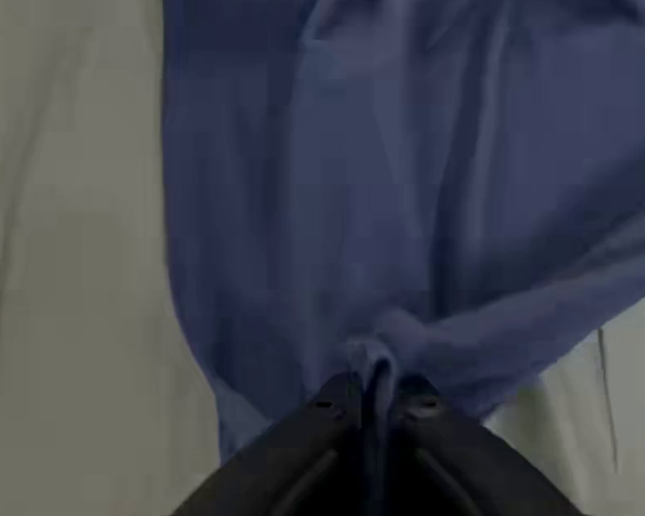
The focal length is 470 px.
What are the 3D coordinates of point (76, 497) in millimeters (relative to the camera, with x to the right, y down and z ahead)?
(-83, 82, 133)

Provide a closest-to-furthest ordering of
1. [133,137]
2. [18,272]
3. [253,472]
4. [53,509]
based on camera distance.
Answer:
[253,472], [53,509], [18,272], [133,137]

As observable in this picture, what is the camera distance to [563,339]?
14.9cm

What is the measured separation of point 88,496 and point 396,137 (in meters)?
0.175

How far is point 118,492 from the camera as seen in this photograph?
135 mm

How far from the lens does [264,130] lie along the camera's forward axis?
0.187 m

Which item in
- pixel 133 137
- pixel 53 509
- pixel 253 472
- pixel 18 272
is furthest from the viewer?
pixel 133 137

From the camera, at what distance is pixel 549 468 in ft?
0.444

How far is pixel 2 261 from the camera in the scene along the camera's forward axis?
168 millimetres

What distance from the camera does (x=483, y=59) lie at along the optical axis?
0.200 meters

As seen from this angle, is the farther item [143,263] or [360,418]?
[143,263]

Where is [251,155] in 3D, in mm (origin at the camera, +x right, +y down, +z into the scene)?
(-29, -40, 183)

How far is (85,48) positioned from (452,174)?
0.669 feet

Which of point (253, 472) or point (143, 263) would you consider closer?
point (253, 472)

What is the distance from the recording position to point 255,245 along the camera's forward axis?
167 millimetres

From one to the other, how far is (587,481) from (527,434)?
0.029 metres

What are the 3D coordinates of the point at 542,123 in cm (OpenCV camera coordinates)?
(9.8, -5.9, 18.7)

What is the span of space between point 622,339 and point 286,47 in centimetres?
19.4

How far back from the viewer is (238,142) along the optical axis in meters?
0.186

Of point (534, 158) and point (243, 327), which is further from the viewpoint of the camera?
point (534, 158)

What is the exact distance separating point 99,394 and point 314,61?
16.3 centimetres

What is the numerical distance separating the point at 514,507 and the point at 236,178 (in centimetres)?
15.0

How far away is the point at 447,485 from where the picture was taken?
73 millimetres
